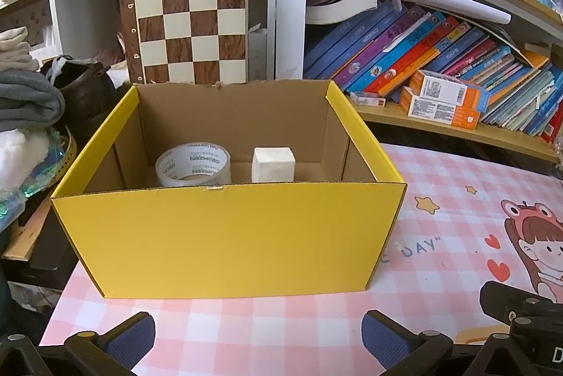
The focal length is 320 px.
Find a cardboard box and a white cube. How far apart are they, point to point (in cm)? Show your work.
Cardboard box: pixel (312, 235), depth ≈ 22.0 cm
White cube: pixel (271, 164), depth ≈ 32.8 cm
Gap across the image ≈ 7.7 cm
Depth gap = 32.8 − 22.0 = 10.8 cm
Distance = √(gap across the image² + depth gap²) = √(7.7² + 10.8²) = 13.3 cm
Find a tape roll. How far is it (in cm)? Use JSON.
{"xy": [188, 164], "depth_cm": 38.0}
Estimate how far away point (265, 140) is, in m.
0.394
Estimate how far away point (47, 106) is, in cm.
29.9
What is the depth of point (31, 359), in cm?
6.7
